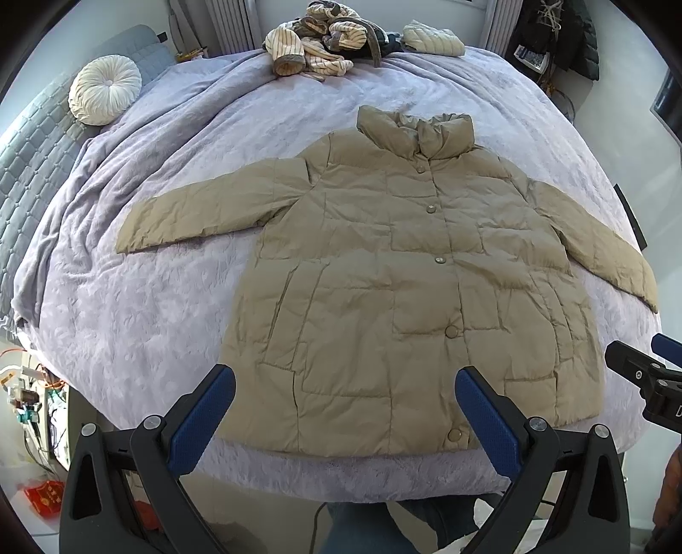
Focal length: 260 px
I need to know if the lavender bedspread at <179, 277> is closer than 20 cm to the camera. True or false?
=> false
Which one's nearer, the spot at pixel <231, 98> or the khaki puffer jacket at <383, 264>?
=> the khaki puffer jacket at <383, 264>
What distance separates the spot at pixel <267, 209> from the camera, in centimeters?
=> Looks like 40.2 cm.
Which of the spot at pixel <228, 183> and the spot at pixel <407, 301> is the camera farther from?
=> The spot at pixel <228, 183> is further away.
